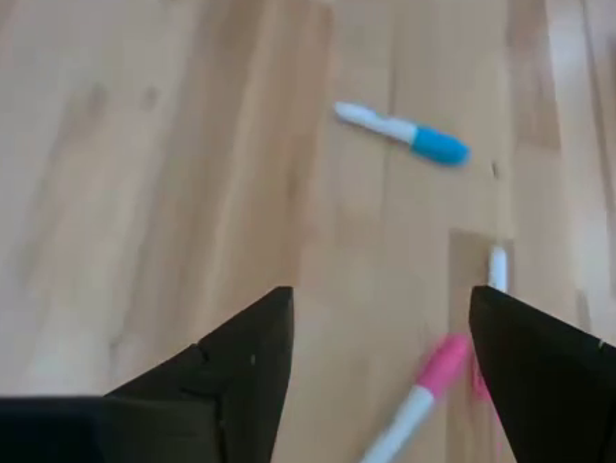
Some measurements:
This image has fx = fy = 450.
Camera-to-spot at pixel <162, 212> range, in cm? 23.2 centimetres
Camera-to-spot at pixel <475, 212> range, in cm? 27.1 centimetres
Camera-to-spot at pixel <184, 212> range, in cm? 23.5 centimetres
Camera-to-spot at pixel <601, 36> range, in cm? 35.9 centimetres
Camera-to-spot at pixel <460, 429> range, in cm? 22.4 centimetres
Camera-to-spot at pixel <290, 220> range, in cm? 24.5 centimetres
